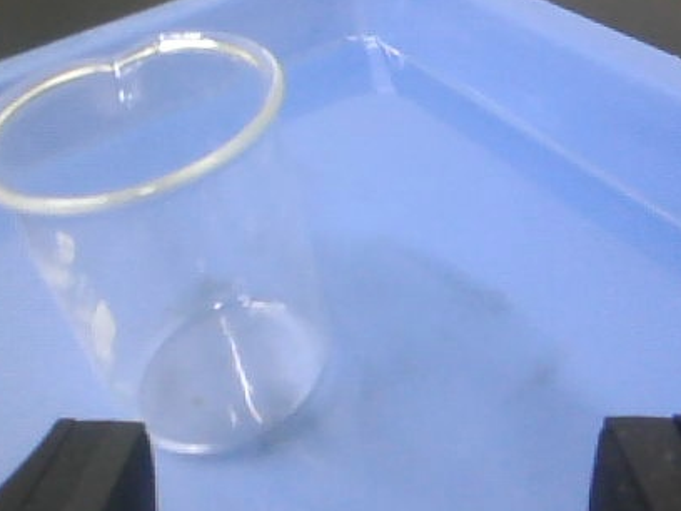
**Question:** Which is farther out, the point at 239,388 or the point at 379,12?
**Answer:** point at 379,12

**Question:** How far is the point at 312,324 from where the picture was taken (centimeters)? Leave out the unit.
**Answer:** 20.5

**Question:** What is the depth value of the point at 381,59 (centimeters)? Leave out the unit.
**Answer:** 30.4

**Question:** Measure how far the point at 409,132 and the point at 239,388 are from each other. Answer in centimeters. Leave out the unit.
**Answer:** 12.4

